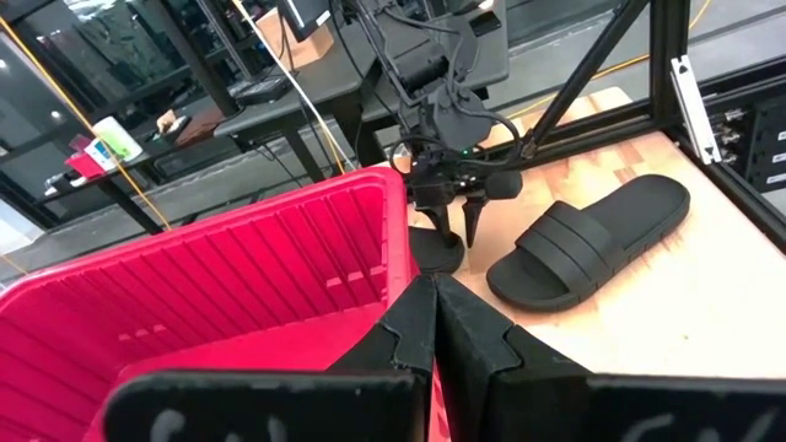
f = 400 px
Operator: the black slide at (580, 244) how wide
Robot: 10.7 centimetres
